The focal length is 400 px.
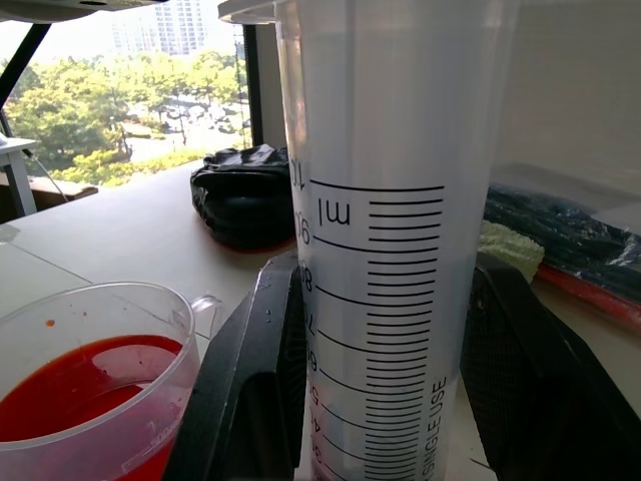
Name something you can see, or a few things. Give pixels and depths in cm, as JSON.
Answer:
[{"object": "black pouch", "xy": [246, 201], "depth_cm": 45.3}, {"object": "syringe barrel", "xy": [400, 201], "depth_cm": 5.9}]

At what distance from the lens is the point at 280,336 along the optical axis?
0.208 ft

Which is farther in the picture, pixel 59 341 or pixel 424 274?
pixel 59 341

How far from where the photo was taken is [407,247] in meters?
0.062

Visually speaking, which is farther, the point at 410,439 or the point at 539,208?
the point at 539,208

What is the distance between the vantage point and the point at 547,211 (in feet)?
1.233

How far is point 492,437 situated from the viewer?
2.68 inches

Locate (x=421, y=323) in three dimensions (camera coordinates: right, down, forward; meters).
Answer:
(0.018, 0.014, 0.068)

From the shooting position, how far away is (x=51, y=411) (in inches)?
7.78

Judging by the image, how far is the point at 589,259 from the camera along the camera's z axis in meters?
0.338

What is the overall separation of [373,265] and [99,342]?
0.201 m

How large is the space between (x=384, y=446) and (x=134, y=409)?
0.337 ft

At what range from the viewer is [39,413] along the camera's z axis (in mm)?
191

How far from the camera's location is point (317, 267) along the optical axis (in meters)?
0.069

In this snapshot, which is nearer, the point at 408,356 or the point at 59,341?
the point at 408,356

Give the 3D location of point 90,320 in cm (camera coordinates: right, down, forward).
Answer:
(-11.9, 4.1, 20.7)

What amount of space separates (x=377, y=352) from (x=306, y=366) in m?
0.017

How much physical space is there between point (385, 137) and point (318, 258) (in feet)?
0.075
